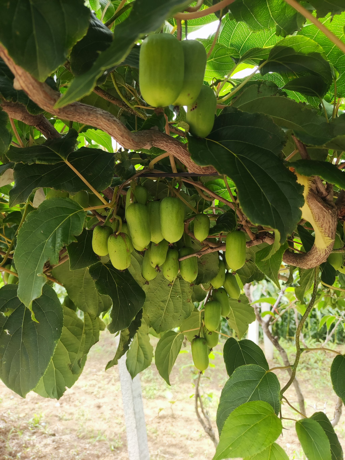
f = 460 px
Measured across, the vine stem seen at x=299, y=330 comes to 0.005 m.
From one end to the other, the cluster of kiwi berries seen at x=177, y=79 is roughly 0.064 m.
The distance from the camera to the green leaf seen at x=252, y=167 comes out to 0.274 m.
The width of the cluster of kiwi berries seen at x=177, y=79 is 0.041 m.
